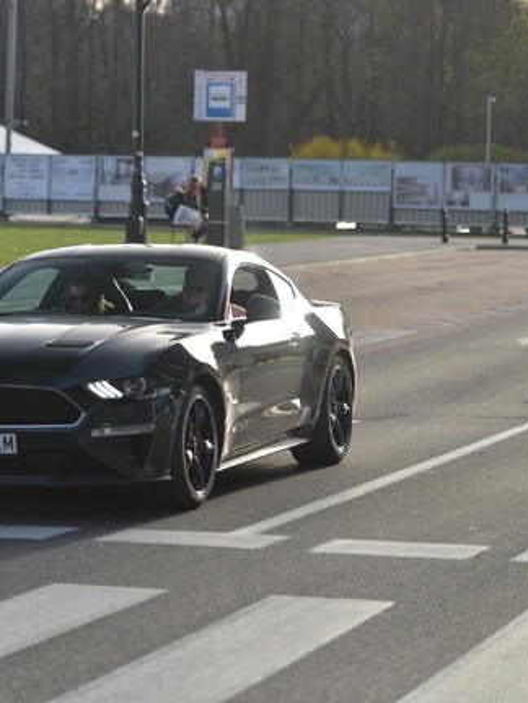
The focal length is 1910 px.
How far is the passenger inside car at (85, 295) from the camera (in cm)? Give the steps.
Endpoints: (67, 306), (108, 306)
Actual size: about 22.6 cm
Size in the image = 108 - 67 = 41 px
Distance = focal length * actual size / size in the image = 1910 * 22.6 / 41 = 1052.8 cm
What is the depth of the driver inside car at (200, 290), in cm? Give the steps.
Endpoints: (189, 267), (239, 317)
Actual size: about 39.7 cm
Size in the image = sqrt((239 - 189)^2 + (317 - 267)^2) = 71 px
Distance = focal length * actual size / size in the image = 1910 * 39.7 / 71 = 1068.0 cm
